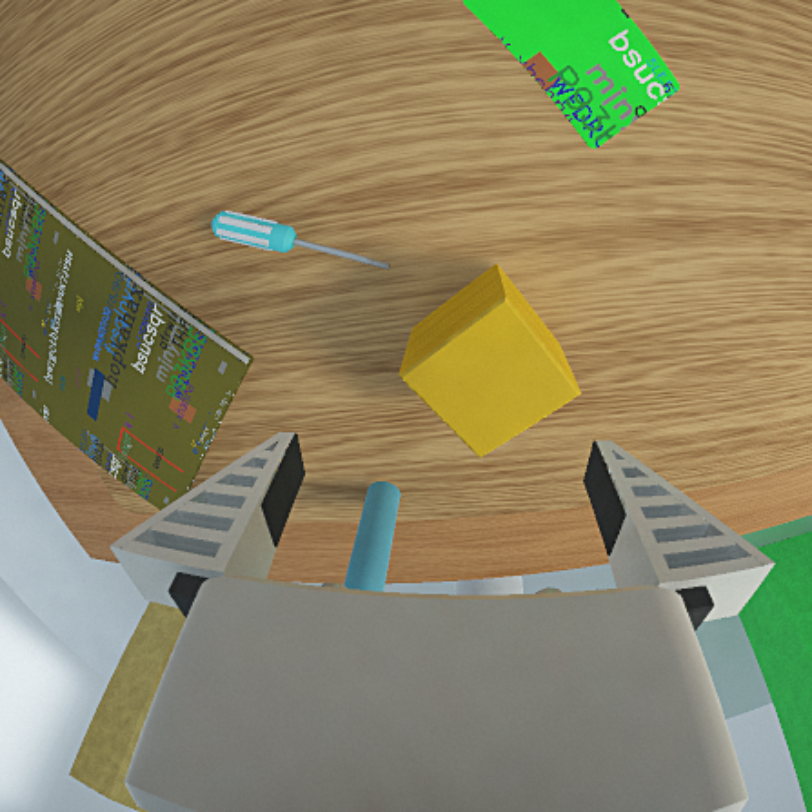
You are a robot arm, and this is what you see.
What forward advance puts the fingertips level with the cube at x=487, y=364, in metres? About 0.048 m along the axis.
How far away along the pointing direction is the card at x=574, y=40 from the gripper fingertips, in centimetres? It's 9.6 cm.
